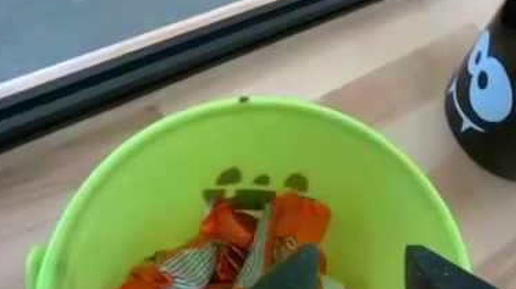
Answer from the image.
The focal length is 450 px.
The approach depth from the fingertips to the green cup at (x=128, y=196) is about 0.06 m.
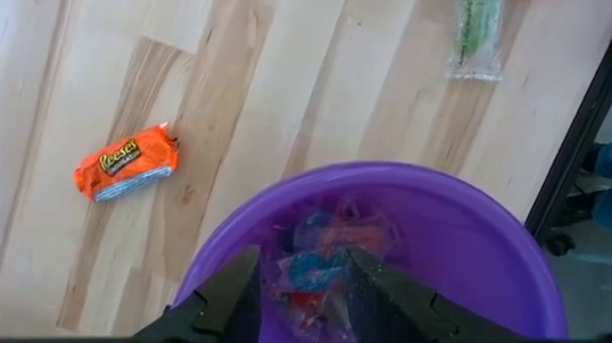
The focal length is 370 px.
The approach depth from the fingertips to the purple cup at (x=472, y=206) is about 0.04 m.
